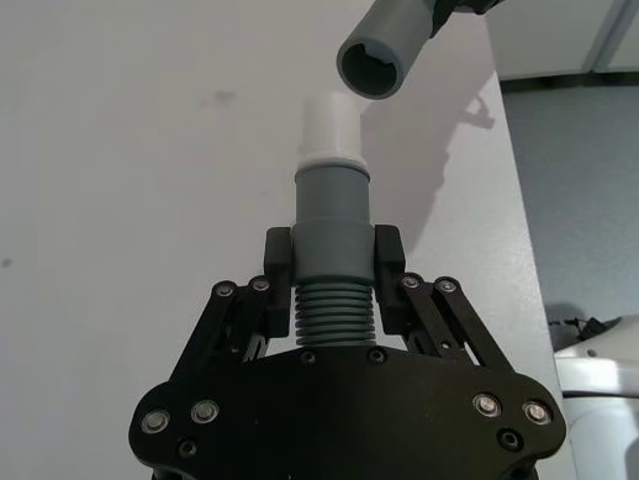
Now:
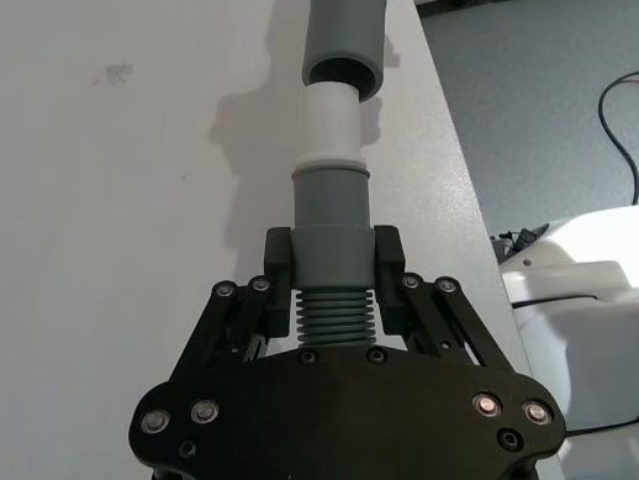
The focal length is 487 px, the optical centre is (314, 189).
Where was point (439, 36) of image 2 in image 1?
[526, 112]
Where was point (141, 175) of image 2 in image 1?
[227, 187]
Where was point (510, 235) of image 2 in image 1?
[576, 322]
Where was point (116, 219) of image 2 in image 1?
[200, 220]
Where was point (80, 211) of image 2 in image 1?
[172, 209]
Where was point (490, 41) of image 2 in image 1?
[578, 124]
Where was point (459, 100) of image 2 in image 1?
[538, 178]
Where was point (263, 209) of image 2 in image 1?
hidden
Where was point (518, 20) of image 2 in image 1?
[611, 106]
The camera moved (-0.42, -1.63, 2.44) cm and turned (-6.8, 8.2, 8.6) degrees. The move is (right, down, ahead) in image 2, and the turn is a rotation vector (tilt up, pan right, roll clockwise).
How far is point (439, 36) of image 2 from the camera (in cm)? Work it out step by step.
Same point in image 1: (526, 112)
Lens distortion: small
With the camera's turn undone = (526, 112) rotated by (6.8, -8.2, -8.6) degrees = (435, 31)
Shift in y = 31 - 36 = -5 px, too small to triangulate
Estimated depth: about 109.9 cm
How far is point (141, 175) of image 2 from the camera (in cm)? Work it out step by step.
Same point in image 1: (227, 187)
Lens distortion: small
With the camera's turn undone = (227, 187) rotated by (6.8, -8.2, -8.6) degrees = (148, 147)
Shift in y = 147 - 175 = -28 px
Pixels from centre = 147 - 189 = -42 px
Depth = (focal length * move down - pixels from centre * move ahead) / shift = (487 * (-1.63) - (-42) * 2.44) / (-28) = (-793.81 - (-102.48)) / (-28) = -691.33 / (-28) = 24.7 cm
